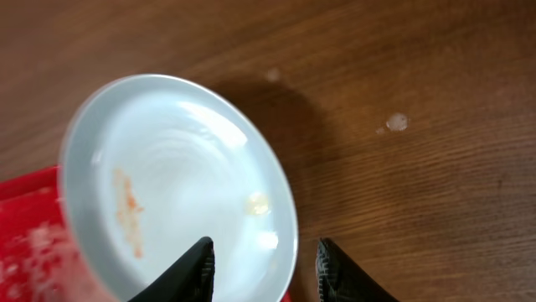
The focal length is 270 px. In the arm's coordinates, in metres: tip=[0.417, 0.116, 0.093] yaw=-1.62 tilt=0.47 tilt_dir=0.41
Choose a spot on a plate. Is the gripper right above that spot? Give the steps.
Plate: at (172, 175)
Where the gripper would land: (295, 200)
Gap right in the picture ≈ -0.096 m
Gap up in the picture ≈ 0.013 m
Picture right, in the arm's axes = (cos(yaw), sin(yaw)) = (cos(-1.62), sin(-1.62)) = (-0.049, -0.999)
Picture up, in the arm's axes = (-sin(yaw), cos(yaw)) = (0.999, -0.049)
Move = gap right × picture right + gap up × picture up = -0.096 × (-0.049, -0.999) + 0.013 × (0.999, -0.049) = (0.018, 0.095) m
Goal = tip + move = (0.417, 0.116) + (0.018, 0.095) = (0.435, 0.211) m
Length of the move = √(0.018² + 0.095²) = 0.097 m
Lined up (within 0.02 m)? 0.097 ≥ 0.02, so no
